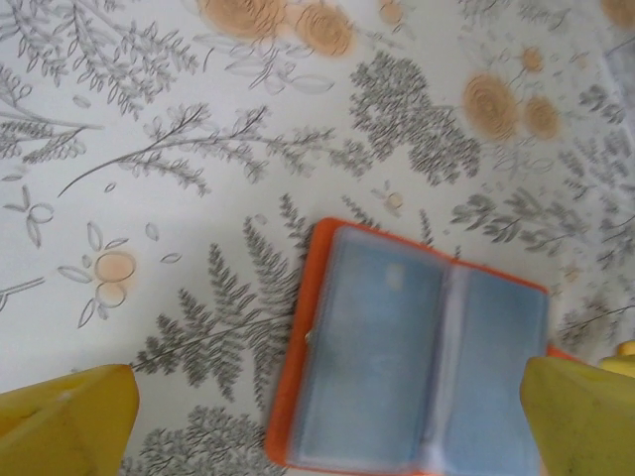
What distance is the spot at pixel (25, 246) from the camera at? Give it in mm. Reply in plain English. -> Its depth is about 132mm.
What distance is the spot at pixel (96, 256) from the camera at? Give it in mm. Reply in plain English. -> Its depth is about 139mm.
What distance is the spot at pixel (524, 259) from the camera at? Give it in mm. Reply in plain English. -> Its depth is about 219mm.
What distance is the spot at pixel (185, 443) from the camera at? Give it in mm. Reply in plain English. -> Its depth is about 143mm.
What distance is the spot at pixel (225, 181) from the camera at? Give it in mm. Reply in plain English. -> Its depth is about 161mm.
